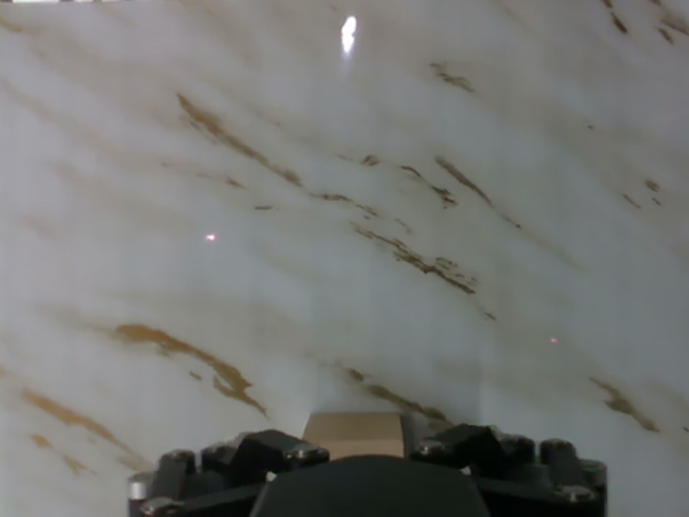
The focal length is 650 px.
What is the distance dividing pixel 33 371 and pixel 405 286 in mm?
245

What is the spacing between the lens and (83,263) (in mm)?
429

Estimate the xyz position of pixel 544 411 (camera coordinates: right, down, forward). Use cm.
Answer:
(13.0, 9.9, 41.5)

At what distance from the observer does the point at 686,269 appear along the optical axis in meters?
0.41

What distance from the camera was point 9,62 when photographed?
16.96 inches

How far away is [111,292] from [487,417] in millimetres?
256

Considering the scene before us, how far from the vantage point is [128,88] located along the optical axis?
0.43 m

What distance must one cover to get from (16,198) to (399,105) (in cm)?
25.4

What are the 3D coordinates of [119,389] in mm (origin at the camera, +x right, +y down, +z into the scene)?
(-144, 85, 429)

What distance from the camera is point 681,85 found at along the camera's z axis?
0.41 m

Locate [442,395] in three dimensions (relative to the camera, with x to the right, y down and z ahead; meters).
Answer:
(0.064, 0.089, 0.418)

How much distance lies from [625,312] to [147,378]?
0.31 meters

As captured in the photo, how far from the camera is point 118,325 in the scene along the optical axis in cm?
42.9

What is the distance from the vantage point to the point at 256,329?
1.392 ft

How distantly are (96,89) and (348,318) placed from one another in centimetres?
21.9

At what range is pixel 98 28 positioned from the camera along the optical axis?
1.404 feet

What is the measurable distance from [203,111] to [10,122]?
123 mm

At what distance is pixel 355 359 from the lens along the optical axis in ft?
1.38
